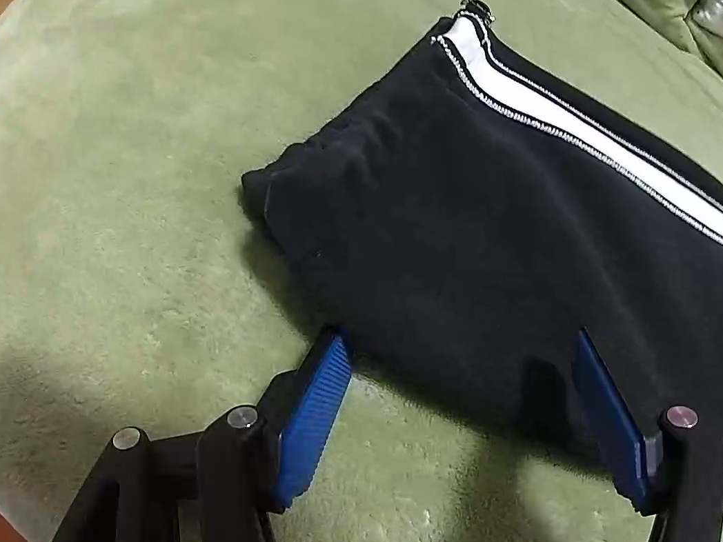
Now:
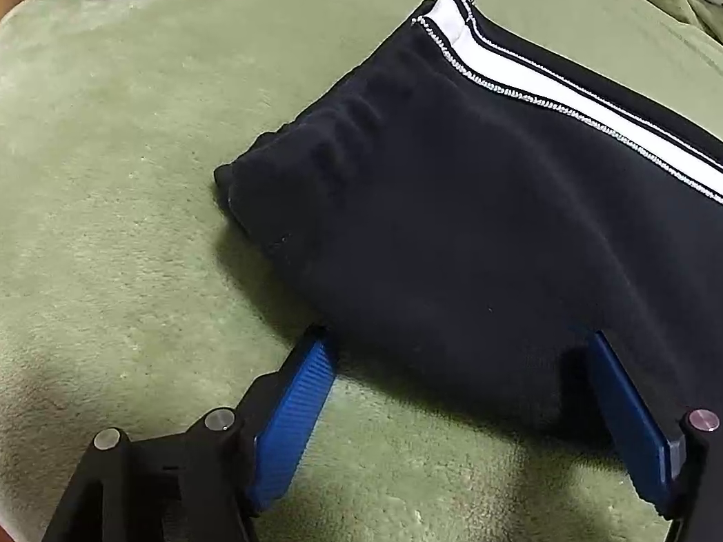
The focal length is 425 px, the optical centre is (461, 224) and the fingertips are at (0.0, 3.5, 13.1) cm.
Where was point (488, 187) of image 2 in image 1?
[497, 210]
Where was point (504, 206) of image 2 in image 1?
[512, 229]
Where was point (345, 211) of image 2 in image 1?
[365, 222]
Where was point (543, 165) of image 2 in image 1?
[548, 191]
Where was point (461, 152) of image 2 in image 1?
[473, 173]
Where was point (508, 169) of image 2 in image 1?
[514, 190]
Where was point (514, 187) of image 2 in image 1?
[521, 211]
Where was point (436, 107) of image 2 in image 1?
[449, 126]
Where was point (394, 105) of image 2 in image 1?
[412, 123]
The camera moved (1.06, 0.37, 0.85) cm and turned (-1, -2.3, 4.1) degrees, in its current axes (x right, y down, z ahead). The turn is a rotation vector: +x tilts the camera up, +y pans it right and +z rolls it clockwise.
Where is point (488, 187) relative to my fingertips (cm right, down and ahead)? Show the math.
Same point in image 1: (497, 210)
Lens distortion: small
Without the rotation = (497, 210) rotated by (1, 2.3, -4.1) degrees = (513, 199)
Disparity in x = 513 - 488 = 25 px
Pixels from centre = 513 - 461 = 52 px
Depth = (focal length × move right - pixels from centre × move ahead) / disparity = (425 × 1.06 - 52 × 0.85) / 25 = (450.5 - 44.2) / 25 = 406.3 / 25 = 16.3 cm
Right of the camera = (x - centre x) × depth / focal length = (488 - 461) × 16.3 / 425 = 1.0 cm
Down from the camera = (y - centre y) × depth / focal length = (187 - 224) × 16.3 / 425 = -1.4 cm
Offset = (right, down, depth) - fingertips = (1.0, -1.4, 16.3) - (0.0, 3.5, 13.1) = (1.0, -4.9, 3.2) cm
Between the fingers? no
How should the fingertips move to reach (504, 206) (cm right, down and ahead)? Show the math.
Same point in image 1: (512, 229)
Lens distortion: small
Without the rotation = (512, 229) rotated by (1, 2.3, -4.1) degrees = (529, 217)
Disparity in x = 529 - 504 = 25 px
Pixels from centre = 529 - 461 = 68 px
Depth = (focal length × move right - pixels from centre × move ahead) / disparity = (425 × 1.06 - 68 × 0.85) / 25 = (450.5 - 57.8) / 25 = 392.7 / 25 = 15.7 cm
Right of the camera = (x - centre x) × depth / focal length = (504 - 461) × 15.7 / 425 = 1.6 cm
Down from the camera = (y - centre y) × depth / focal length = (206 - 224) × 15.7 / 425 = -0.7 cm
Offset = (right, down, depth) - fingertips = (1.6, -0.7, 15.7) - (0.0, 3.5, 13.1) = (1.6, -4.2, 2.6) cm
Between the fingers? no
